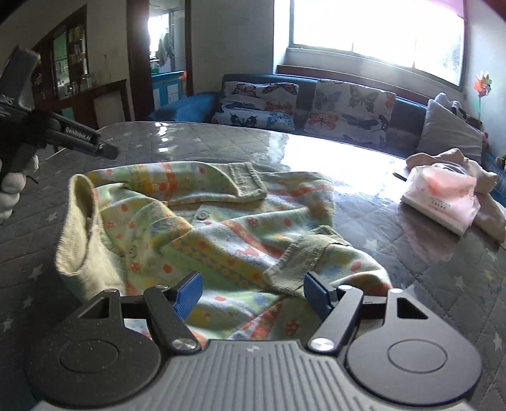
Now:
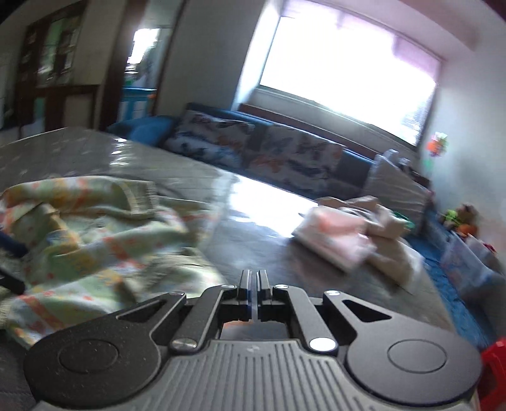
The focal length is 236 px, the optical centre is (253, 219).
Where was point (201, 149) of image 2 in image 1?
[252, 118]
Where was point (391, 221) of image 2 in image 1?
[482, 175]
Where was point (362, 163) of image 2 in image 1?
[417, 109]
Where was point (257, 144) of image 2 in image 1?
[307, 103]
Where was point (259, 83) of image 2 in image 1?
[292, 42]
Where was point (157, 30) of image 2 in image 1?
[167, 15]
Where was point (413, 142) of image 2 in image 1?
[456, 82]
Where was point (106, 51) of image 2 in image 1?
[121, 47]
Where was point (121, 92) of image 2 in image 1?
[151, 81]
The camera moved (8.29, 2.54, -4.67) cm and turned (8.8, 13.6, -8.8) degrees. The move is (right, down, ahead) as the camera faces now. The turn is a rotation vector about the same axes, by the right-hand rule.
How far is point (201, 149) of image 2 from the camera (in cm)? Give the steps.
In image 1: (252, 118)
Lens distortion: too large to triangulate
Depth by eye ≈ 166.2 cm
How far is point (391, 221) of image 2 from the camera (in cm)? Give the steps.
In image 1: (482, 175)
Lens distortion: too large to triangulate
Depth by eye ≈ 43.2 cm
